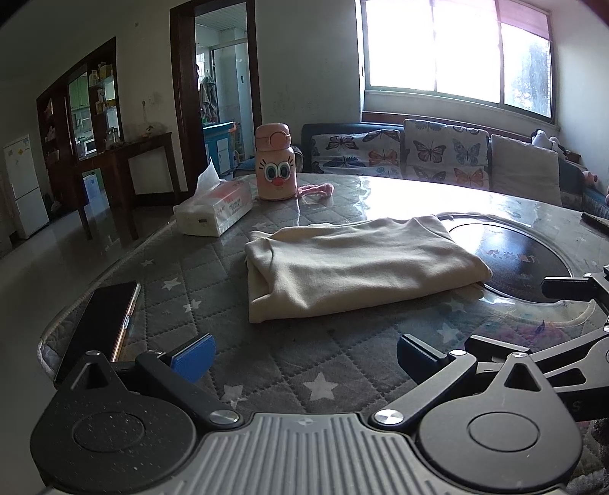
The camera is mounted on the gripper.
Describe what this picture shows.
A black gripper is in front of a table with a grey star-patterned cover, on which sit a folded cream cloth, a pink bottle with a cartoon face, a pack of tissues and a dark phone, with a sofa and a bright window behind.

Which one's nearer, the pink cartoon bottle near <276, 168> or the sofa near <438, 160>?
The nearer one is the pink cartoon bottle.

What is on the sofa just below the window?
There are cushions on it, some with a butterfly pattern.

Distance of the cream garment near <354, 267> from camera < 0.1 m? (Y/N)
N.

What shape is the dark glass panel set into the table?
It is round.

